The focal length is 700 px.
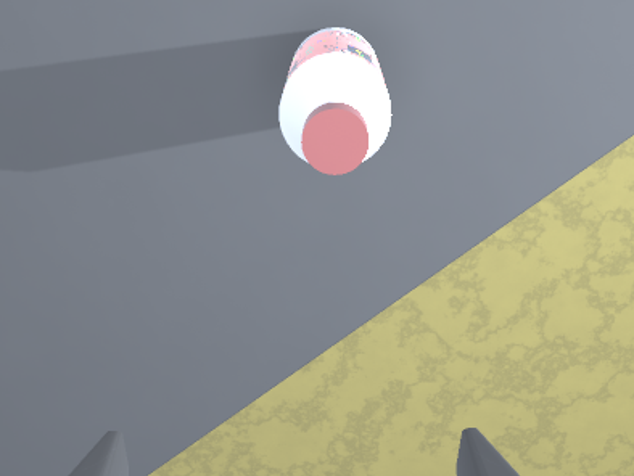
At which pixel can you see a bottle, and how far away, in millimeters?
[335,100], 323 millimeters

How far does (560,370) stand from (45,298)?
51.15 inches

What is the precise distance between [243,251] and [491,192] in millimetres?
180

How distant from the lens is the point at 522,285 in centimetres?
147.7

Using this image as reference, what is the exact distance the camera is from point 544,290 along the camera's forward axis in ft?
4.857

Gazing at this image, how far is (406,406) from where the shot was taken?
1.609 metres

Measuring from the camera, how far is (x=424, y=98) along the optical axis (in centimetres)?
46.2

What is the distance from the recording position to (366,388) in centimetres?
159.2

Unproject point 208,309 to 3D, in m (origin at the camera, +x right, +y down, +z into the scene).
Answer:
(-0.082, 0.054, 0.529)

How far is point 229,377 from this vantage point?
554 mm

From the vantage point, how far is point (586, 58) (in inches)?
17.70

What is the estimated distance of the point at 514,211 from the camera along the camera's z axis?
49.2cm

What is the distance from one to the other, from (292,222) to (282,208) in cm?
1.3

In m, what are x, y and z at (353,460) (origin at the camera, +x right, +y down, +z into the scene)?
(0.087, 0.538, 1.678)

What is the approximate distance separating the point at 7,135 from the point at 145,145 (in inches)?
3.71
